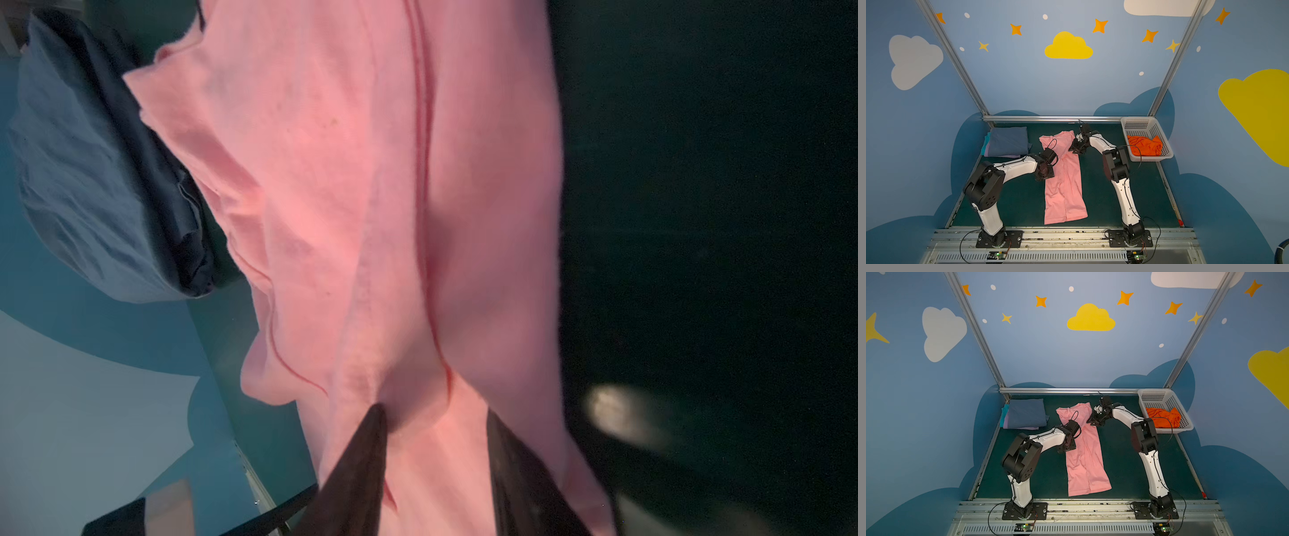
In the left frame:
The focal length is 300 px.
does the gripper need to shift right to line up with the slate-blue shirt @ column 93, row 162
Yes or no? No
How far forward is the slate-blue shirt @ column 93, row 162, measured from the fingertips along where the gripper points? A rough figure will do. 19 cm
